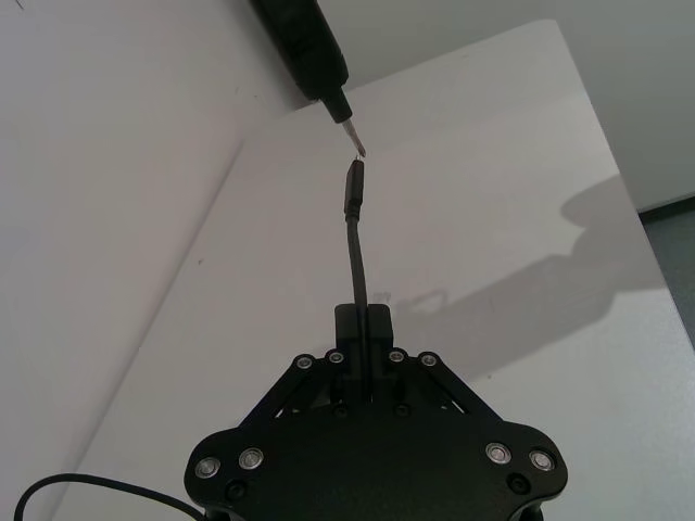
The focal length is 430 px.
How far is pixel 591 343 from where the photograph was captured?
0.286m

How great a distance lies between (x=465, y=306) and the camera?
0.343 metres

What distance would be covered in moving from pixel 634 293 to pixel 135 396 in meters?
0.426

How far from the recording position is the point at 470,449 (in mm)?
113

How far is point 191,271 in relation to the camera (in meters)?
0.525

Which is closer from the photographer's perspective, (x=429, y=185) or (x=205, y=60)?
(x=429, y=185)

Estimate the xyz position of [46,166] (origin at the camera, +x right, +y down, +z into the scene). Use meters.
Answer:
(-0.317, -0.101, 0.446)

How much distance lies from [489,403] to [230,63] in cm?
78.1

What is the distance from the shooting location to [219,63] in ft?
2.542

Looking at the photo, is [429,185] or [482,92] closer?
[429,185]

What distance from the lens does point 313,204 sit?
547mm

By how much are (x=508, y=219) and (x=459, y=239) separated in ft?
0.167

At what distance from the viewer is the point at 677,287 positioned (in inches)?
40.52

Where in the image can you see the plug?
(353,185)

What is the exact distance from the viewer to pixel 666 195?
110.6 cm

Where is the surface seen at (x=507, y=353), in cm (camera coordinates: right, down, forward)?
(11.3, 6.4, 30.0)

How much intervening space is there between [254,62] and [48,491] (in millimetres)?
829

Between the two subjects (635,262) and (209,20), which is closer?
(635,262)
